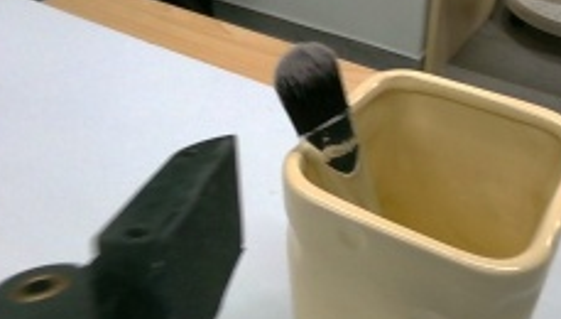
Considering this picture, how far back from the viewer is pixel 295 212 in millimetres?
160

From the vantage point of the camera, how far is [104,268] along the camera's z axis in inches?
2.80

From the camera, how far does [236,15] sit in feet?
5.927

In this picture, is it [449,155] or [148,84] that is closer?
[449,155]

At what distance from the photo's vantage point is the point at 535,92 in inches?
58.46

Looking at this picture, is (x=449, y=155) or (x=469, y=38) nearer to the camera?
(x=449, y=155)

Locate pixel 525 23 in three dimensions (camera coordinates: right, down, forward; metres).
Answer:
(0.892, -0.497, 1.813)

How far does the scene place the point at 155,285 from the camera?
70 millimetres

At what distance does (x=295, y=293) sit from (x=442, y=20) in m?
1.398

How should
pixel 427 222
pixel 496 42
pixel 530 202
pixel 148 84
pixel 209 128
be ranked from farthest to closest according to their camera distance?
pixel 496 42, pixel 148 84, pixel 209 128, pixel 427 222, pixel 530 202

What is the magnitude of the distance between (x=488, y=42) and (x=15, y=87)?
1.628m

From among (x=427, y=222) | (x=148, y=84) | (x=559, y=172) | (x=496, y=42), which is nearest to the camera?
(x=559, y=172)

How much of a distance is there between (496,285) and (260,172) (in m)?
0.211

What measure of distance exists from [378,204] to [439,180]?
0.098 ft

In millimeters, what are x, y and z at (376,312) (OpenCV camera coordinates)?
(29, 45, 157)

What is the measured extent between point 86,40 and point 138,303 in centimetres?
44.1

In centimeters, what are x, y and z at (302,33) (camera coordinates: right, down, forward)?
(7.5, -40.6, 170.6)

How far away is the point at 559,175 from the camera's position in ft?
0.548

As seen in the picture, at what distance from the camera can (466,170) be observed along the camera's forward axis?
203 millimetres

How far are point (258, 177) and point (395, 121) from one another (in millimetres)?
134

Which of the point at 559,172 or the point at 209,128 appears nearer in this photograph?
the point at 559,172

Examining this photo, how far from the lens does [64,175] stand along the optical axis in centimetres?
33.8

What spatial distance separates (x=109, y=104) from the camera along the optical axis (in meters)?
0.395
